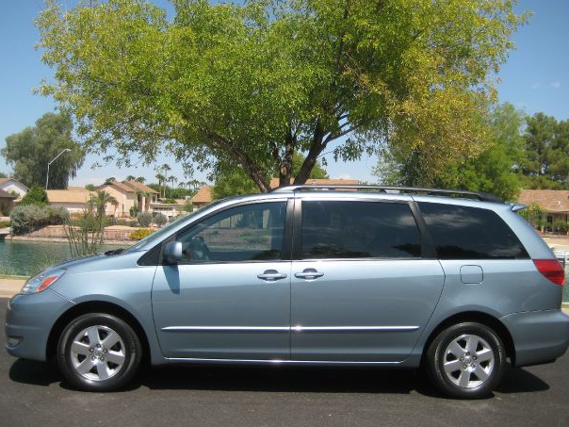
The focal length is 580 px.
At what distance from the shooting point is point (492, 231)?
18.2 feet

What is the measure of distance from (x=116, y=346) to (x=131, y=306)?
1.36ft

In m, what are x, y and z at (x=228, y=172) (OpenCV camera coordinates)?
(-1.67, -1.23, 17.39)

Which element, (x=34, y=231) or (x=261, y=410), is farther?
(x=34, y=231)

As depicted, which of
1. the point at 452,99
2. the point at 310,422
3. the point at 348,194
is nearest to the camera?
the point at 310,422

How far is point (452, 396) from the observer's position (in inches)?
210

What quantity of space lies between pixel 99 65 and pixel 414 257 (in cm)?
1076

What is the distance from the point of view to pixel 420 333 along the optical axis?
5.23 meters

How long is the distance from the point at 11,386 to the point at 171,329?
1.60 m

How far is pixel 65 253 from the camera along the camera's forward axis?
3055 centimetres

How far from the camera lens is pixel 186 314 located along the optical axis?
5.12 meters

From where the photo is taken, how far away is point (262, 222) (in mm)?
5444

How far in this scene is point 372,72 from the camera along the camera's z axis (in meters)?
13.7

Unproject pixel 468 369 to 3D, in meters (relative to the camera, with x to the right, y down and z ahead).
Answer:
(1.68, 1.42, 5.31)

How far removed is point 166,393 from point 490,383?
2.94m

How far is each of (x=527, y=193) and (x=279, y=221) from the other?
211ft

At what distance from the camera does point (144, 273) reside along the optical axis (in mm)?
5185

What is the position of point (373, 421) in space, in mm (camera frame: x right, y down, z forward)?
(723, 1691, 4741)

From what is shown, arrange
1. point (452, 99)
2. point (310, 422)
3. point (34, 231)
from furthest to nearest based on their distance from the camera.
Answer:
point (34, 231)
point (452, 99)
point (310, 422)

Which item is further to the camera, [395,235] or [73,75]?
[73,75]

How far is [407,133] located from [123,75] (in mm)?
6719

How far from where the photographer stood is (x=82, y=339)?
5.18 m

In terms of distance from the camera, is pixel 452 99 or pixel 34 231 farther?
pixel 34 231
